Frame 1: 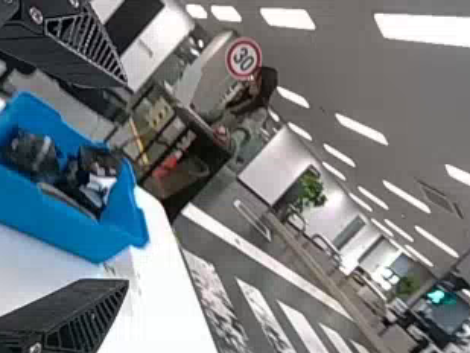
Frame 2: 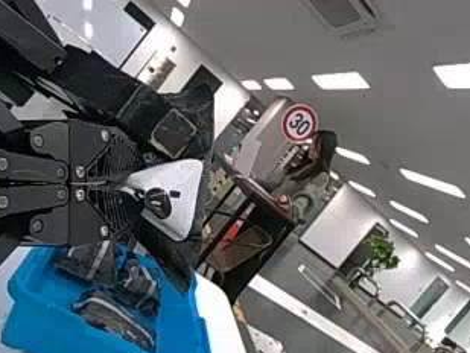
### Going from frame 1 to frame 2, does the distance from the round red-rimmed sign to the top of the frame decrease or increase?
increase

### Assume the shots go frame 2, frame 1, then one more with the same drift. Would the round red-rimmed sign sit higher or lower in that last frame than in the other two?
higher

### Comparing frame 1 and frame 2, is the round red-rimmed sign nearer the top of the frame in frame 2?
no

